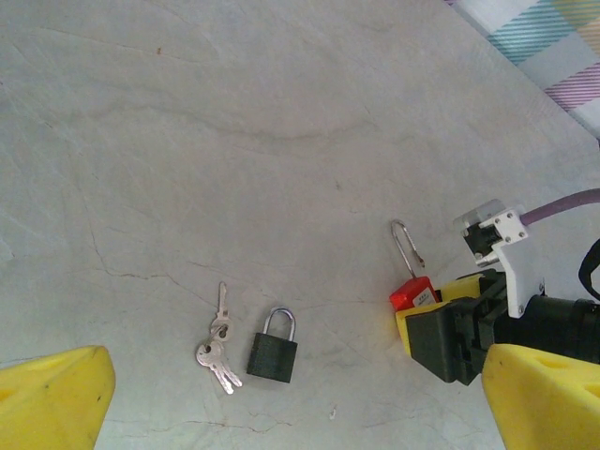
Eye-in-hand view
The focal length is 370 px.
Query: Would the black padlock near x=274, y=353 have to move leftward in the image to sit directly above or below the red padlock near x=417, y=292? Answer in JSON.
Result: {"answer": "no"}
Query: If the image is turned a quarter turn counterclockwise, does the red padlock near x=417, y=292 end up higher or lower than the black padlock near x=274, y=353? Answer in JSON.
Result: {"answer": "higher"}
